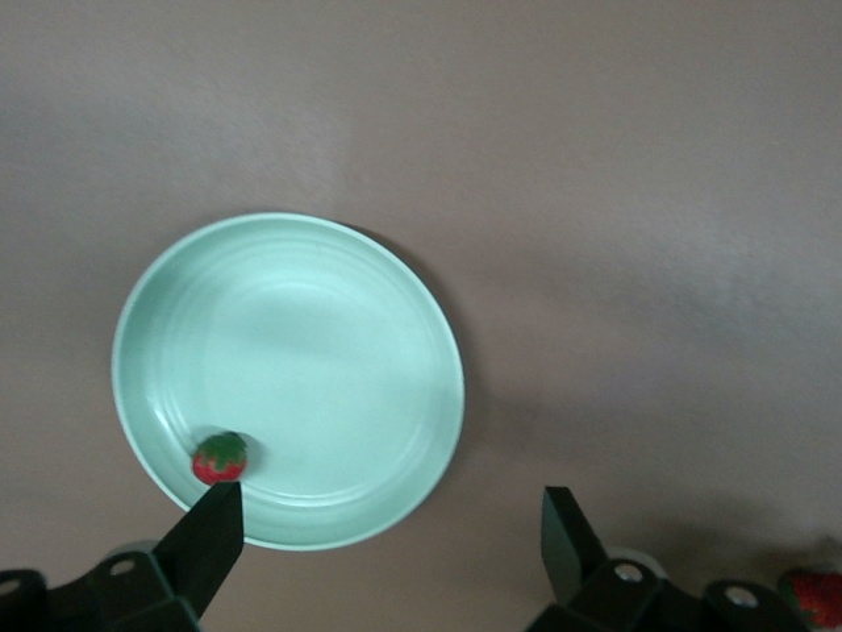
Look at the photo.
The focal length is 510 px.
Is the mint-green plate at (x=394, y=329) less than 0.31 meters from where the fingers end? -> yes
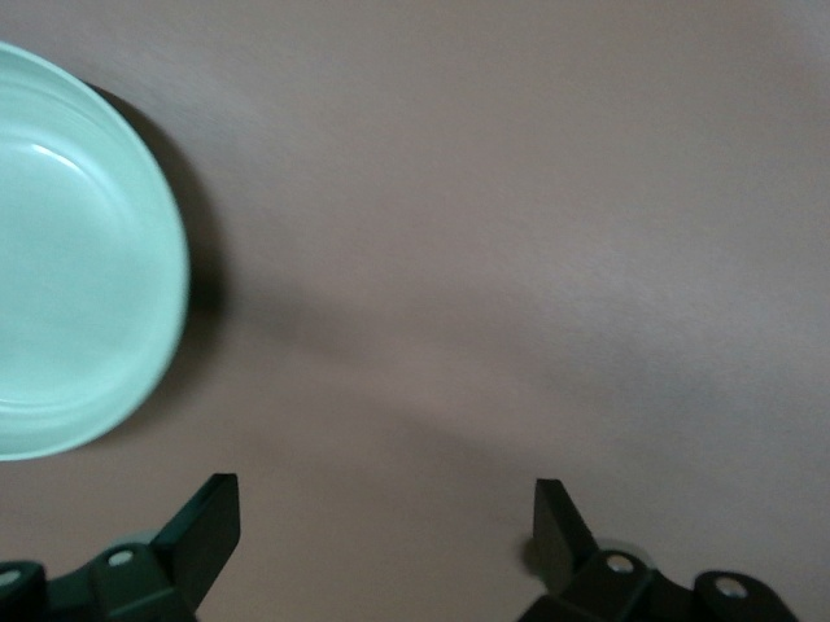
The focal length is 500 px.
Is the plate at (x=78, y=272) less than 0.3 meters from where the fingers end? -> yes
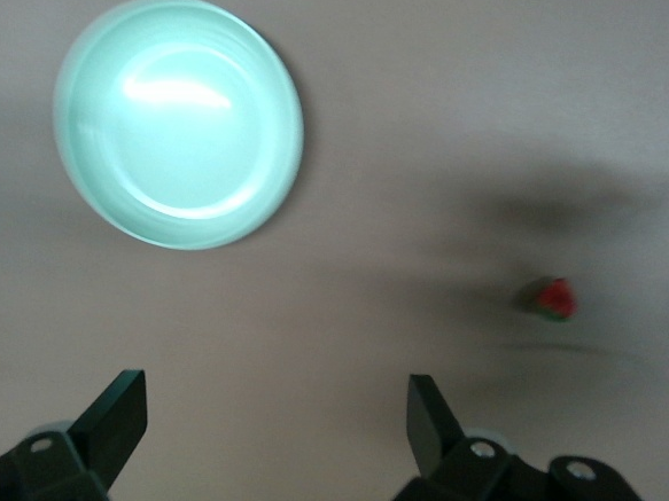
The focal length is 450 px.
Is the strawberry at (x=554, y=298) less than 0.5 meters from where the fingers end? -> yes
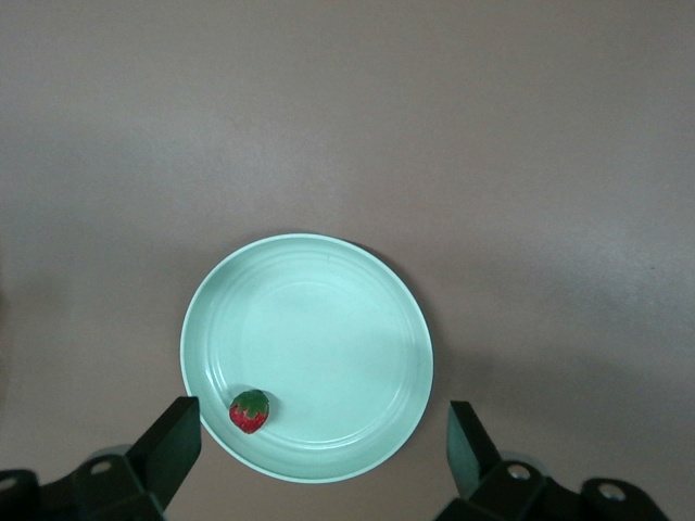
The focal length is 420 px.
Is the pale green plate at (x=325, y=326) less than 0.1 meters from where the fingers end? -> no
